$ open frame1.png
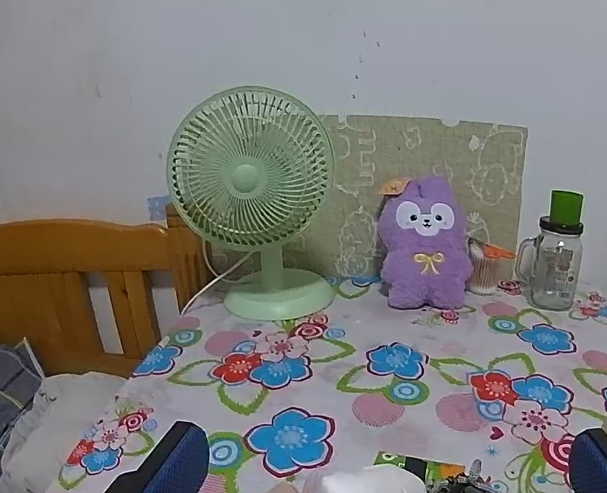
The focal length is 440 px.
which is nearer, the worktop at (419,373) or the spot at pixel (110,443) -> the spot at pixel (110,443)
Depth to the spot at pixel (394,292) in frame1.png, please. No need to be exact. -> around 0.65 m
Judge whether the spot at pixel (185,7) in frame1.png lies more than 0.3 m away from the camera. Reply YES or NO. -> YES
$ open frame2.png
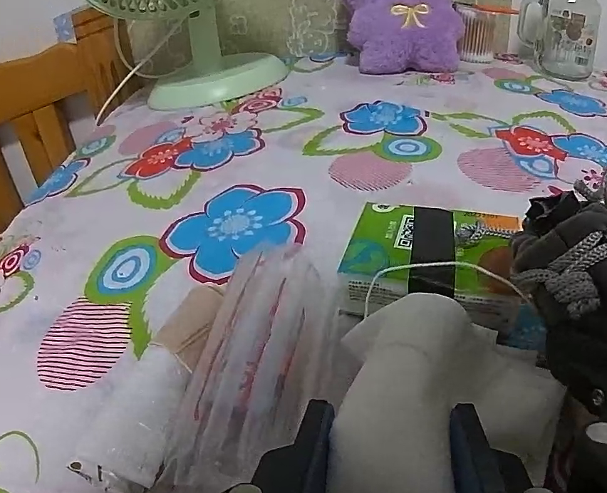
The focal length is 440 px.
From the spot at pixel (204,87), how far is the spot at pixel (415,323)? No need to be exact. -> around 0.41 m
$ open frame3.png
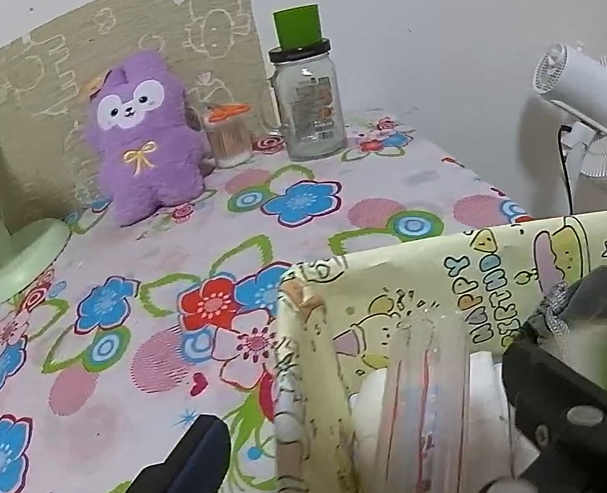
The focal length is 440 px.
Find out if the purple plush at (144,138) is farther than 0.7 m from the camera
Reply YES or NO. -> NO
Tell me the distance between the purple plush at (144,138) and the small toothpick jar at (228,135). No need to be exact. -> around 0.11 m
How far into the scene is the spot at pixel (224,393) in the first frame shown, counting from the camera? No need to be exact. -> around 0.46 m
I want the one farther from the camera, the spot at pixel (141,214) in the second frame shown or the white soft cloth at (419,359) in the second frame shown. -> the spot at pixel (141,214) in the second frame shown
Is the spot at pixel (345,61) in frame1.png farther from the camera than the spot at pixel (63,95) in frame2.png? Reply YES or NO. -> YES
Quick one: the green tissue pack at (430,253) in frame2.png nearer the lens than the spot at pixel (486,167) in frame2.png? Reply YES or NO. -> YES
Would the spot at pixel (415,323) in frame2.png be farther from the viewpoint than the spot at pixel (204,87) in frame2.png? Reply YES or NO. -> NO
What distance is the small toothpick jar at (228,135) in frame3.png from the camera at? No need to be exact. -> around 0.56 m
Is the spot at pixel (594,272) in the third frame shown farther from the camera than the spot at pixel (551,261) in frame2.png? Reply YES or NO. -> YES
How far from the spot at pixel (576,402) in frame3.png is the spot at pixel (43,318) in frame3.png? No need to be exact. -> around 0.47 m
